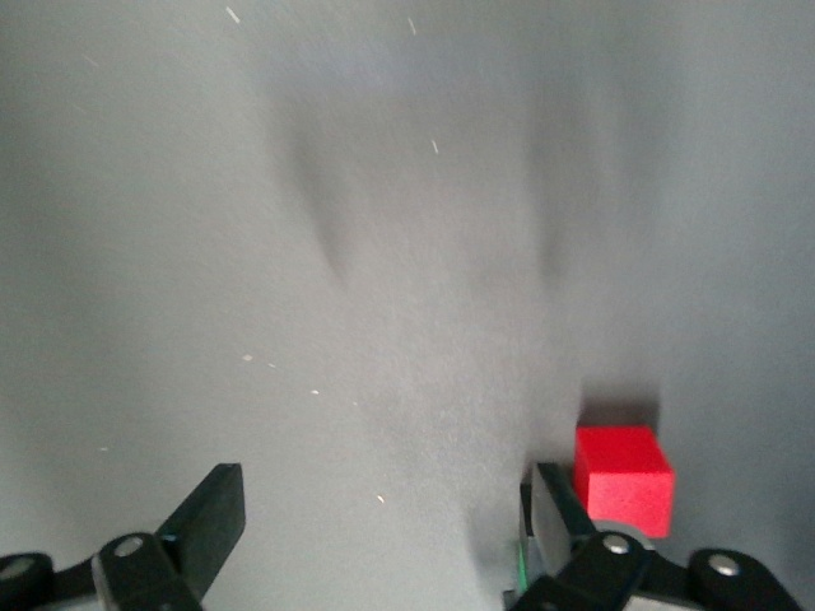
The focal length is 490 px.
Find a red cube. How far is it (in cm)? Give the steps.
Pixel: (624, 474)
Edge pixels: (624, 427), (624, 522)
Size in the image = 522 - 427 = 95 px
Actual size ≈ 4.3 cm
Depth = focal length * actual size / size in the image = 490 * 4.3 / 95 = 22.2 cm
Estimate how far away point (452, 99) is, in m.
0.194
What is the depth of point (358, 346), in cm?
23.3
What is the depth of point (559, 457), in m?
0.244
